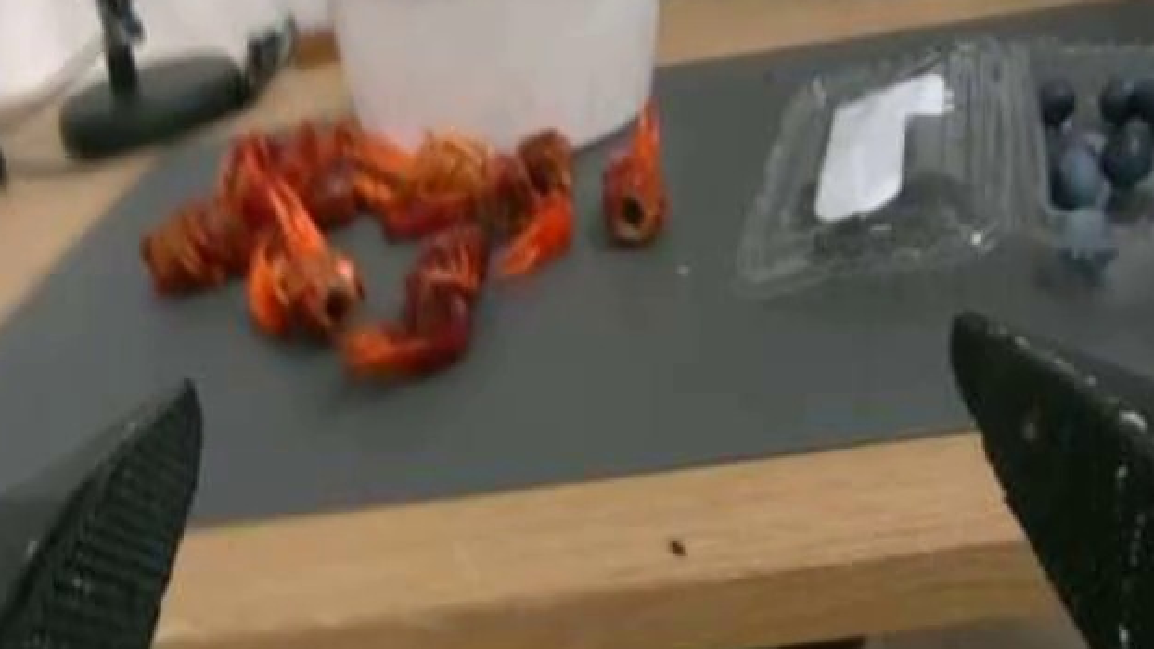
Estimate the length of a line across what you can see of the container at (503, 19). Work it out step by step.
True span ≈ 18.6 cm
Edges: (333, 19), (655, 19)
Span in the image = 655 - 333 = 322 px
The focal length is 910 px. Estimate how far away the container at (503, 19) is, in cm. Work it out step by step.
Distance from the camera = focal length · true span / span in the image = 910 · 18.6 / 322 = 52.6 cm
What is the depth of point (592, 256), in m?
0.413
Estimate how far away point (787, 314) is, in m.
0.349
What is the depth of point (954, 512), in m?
0.249
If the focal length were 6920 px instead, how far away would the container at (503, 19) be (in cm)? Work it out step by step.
Distance from the camera = focal length · true span / span in the image = 6920 · 18.6 / 322 = 399.7 cm
